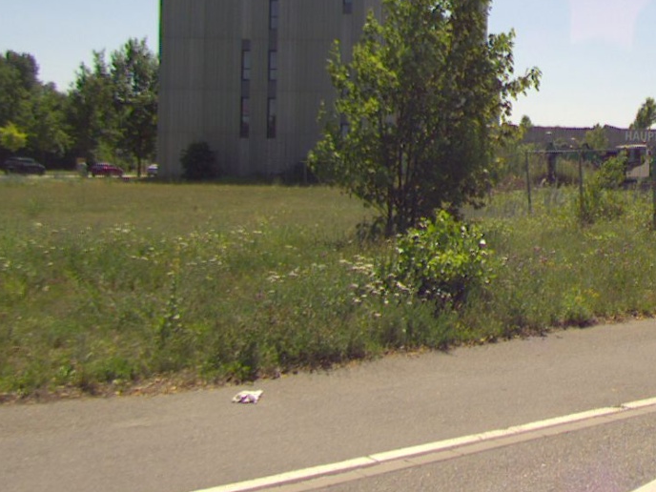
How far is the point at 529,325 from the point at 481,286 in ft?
2.10

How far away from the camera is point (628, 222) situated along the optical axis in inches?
820

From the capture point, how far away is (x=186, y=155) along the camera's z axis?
7965 centimetres

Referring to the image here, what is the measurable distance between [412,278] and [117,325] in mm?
2725

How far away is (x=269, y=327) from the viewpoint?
7899mm

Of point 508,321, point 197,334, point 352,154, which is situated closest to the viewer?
point 197,334

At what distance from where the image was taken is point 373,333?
320 inches

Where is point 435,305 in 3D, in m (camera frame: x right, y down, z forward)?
(0.99, 0.53, 8.73)

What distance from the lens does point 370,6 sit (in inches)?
658

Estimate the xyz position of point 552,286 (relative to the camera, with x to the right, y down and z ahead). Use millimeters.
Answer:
(2398, 437, 9959)

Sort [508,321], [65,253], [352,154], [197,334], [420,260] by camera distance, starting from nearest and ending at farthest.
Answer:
1. [197,334]
2. [508,321]
3. [420,260]
4. [65,253]
5. [352,154]

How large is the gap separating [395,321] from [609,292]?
270 cm

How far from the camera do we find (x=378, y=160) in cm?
1577

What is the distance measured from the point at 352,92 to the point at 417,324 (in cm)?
926

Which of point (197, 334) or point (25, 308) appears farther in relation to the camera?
point (25, 308)

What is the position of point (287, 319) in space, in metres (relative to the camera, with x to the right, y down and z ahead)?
(-0.29, 0.56, 7.85)

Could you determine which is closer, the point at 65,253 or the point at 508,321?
the point at 508,321

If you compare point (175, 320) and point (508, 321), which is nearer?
point (175, 320)

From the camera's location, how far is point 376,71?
55.1 feet

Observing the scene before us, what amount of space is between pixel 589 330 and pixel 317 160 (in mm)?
8300

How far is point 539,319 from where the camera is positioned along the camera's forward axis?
8.80m

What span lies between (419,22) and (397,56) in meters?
1.12

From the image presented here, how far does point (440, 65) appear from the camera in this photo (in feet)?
52.7
